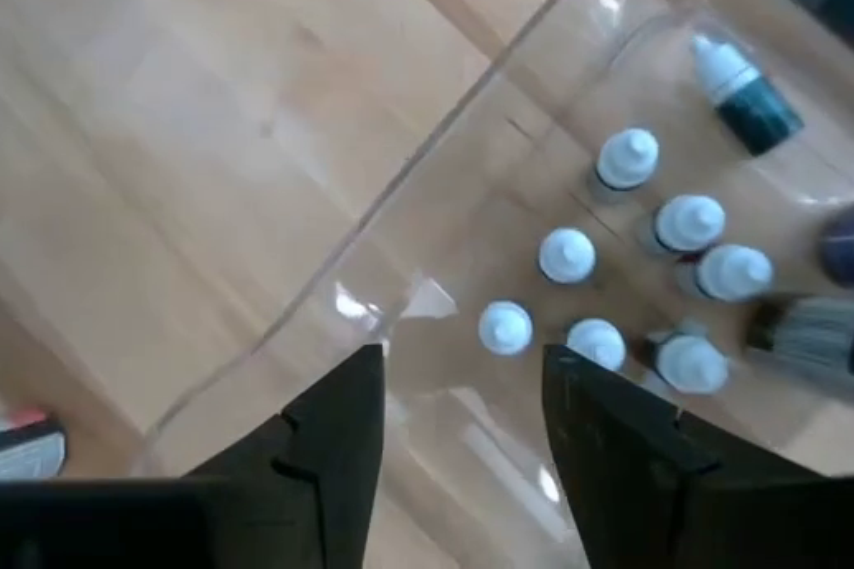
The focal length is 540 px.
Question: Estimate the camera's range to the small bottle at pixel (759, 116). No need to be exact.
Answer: 19 centimetres

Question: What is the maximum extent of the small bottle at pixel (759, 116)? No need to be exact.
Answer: 5 centimetres

